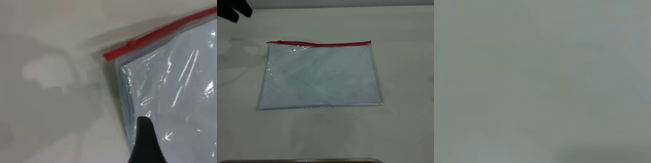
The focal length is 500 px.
Say whether the spot at pixel <522, 149> is located less than 30 inches from the camera that shot this.
A: No
B: Yes
B: Yes
The spot at pixel <451, 15> — depth?
A: 17 inches
B: 9 inches
C: 34 inches
A: 17 inches
how far is it the spot at pixel <522, 149> to the spot at pixel <626, 43>
A: 10 inches
B: 2 inches
C: 5 inches
C: 5 inches
Estimate the distance between the camera and the spot at pixel <440, 54>.
A: 17 inches
B: 5 inches
C: 9 inches
A: 17 inches
How far would I have to move to get from the spot at pixel <594, 56> to the spot at pixel <483, 86> in a straight line?
A: 4 inches
B: 8 inches
C: 18 inches
A: 4 inches
What's the z-distance of the spot at pixel <623, 90> from the camera?
A: 17 inches
B: 36 inches
C: 25 inches
A: 17 inches
Estimate depth: the spot at pixel <626, 43>.
A: 24 inches
B: 12 inches
C: 17 inches
C: 17 inches
Looking at this photo, what's the depth of the spot at pixel <594, 56>?
A: 52 inches
B: 17 inches
C: 30 inches
D: 10 inches
B: 17 inches
